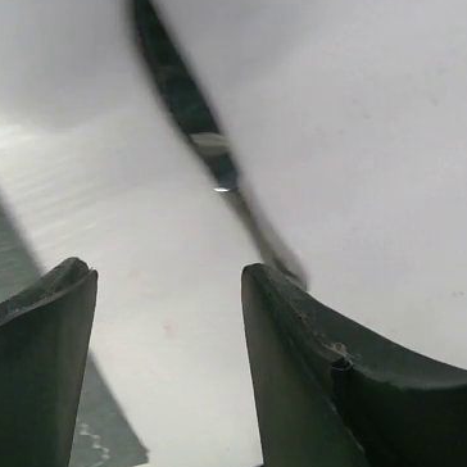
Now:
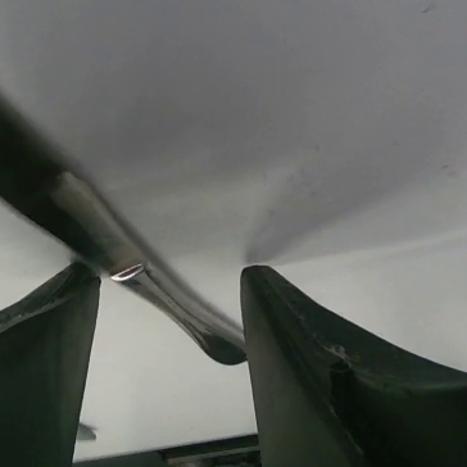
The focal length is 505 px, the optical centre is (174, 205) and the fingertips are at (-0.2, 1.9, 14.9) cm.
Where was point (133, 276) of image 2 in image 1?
[228, 191]
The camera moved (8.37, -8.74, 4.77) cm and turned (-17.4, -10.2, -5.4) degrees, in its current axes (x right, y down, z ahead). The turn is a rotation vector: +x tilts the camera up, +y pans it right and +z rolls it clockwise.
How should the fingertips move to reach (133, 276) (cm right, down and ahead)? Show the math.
Same point in image 1: (228, 191)
Lens distortion: small
Without the rotation = (228, 191) rotated by (17.4, 10.2, 5.4) degrees = (337, 38)
Disparity in y = 38 - 276 = -238 px
Pixels from centre = 38 - 205 = -167 px
Depth = (focal length * move down - pixels from centre * move ahead) / disparity = (505 * (-8.74) - (-167) * 4.77) / (-238) = (-4413.7 - (-796.59)) / (-238) = -3617.11 / (-238) = 15.2 cm
Right of the camera = (x - centre x) * depth / focal length = (133 - 174) * 15.2 / 505 = -1.2 cm
Down from the camera = (y - centre y) * depth / focal length = (276 - 205) * 15.2 / 505 = 2.1 cm
Offset = (right, down, depth) - fingertips = (-1.2, 2.1, 15.2) - (-0.2, 1.9, 14.9) = (-1.0, 0.2, 0.3) cm
Would the fingertips close on that exact spot? yes
